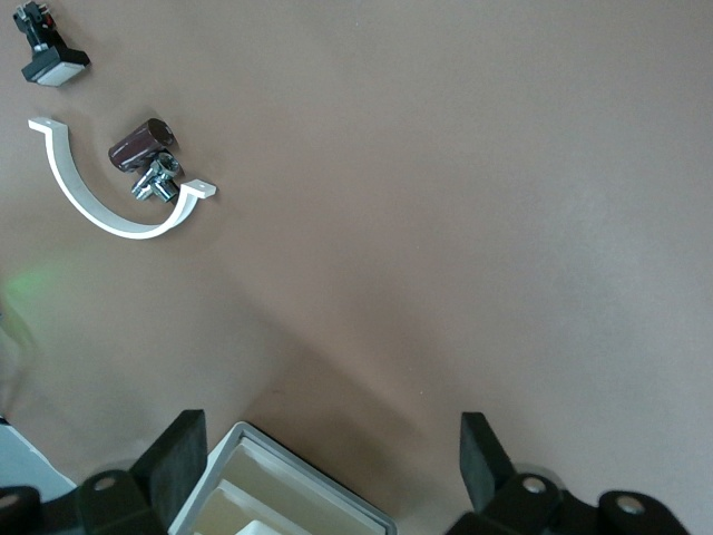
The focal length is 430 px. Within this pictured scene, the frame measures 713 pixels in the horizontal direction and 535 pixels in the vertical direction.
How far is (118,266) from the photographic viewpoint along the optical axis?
518 mm

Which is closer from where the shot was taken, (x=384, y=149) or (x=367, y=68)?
(x=367, y=68)

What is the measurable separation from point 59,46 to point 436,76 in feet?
1.123

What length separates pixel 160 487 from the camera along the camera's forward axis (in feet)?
0.386

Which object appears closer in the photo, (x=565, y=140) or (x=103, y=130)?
(x=565, y=140)

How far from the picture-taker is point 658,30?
0.316m

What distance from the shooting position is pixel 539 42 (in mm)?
334

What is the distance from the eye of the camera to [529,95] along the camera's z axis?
0.351 meters

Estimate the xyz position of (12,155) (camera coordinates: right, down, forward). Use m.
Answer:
(-0.388, -0.130, 0.478)

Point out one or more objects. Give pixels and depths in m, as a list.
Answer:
- clip (103, 211): 0.480 m

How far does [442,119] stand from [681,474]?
1.583 feet

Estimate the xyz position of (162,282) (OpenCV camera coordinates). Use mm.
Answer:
(-237, 12, 516)

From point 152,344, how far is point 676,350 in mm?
606

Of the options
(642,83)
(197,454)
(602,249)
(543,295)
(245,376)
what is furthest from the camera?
(245,376)

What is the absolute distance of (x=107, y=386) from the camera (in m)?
0.622

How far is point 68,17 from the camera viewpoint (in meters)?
0.398

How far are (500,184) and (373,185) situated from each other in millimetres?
116

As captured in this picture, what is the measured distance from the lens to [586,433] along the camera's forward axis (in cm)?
49.0
